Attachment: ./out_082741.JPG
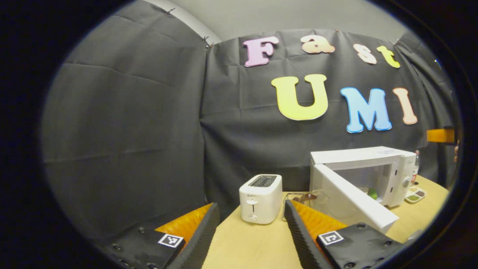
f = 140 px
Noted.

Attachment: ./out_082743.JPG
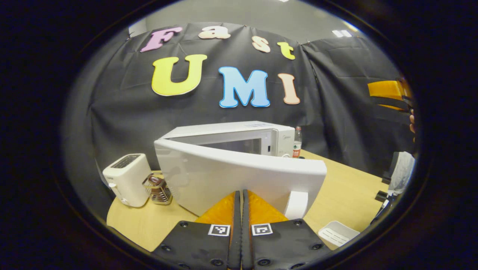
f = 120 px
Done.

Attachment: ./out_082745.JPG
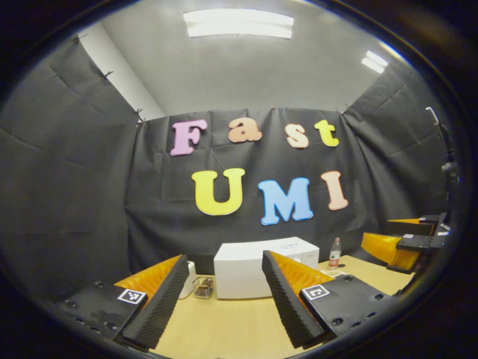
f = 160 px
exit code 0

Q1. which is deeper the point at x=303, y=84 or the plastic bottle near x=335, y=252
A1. the point at x=303, y=84

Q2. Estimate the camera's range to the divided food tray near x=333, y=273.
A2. 605 millimeters

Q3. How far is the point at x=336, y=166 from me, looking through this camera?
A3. 1111 millimeters

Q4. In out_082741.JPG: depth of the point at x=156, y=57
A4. 602 millimeters

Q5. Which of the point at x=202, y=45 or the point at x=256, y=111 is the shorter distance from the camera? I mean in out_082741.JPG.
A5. the point at x=256, y=111

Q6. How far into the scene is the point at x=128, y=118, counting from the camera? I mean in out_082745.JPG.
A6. 1002 millimeters

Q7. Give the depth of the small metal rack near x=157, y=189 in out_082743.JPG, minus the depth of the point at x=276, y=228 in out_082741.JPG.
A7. -95 millimeters

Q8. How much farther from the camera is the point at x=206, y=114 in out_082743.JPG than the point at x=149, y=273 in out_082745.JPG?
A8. 556 millimeters

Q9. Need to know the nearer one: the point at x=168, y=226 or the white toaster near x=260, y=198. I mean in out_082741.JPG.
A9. the point at x=168, y=226

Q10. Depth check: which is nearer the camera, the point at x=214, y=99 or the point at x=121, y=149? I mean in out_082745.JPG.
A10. the point at x=121, y=149

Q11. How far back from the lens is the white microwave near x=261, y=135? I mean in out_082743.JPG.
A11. 368 millimeters

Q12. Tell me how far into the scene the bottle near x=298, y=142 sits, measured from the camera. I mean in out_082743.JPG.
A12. 629 millimeters

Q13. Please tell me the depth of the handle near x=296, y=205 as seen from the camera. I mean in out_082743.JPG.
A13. 99 millimeters

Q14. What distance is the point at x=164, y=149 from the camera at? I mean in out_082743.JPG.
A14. 211 millimeters

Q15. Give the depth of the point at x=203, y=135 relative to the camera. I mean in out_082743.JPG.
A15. 305 millimeters

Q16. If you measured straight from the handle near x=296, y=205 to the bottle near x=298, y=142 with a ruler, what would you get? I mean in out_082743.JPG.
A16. 599 millimeters

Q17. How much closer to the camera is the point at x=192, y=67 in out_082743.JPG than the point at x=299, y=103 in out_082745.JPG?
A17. 1923 millimeters

